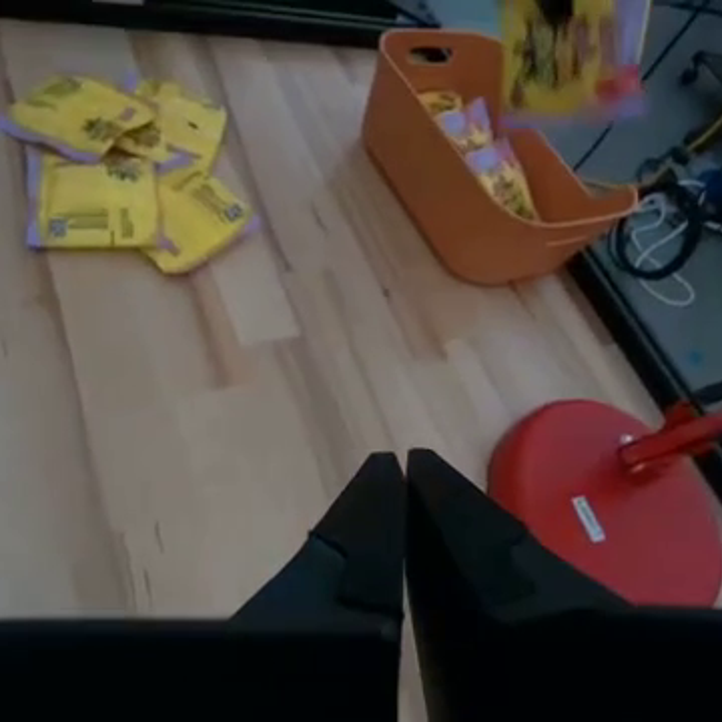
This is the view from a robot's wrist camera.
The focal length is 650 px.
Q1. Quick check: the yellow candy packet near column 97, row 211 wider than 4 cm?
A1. Yes.

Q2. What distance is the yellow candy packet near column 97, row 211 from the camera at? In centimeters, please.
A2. ~38.9 cm.

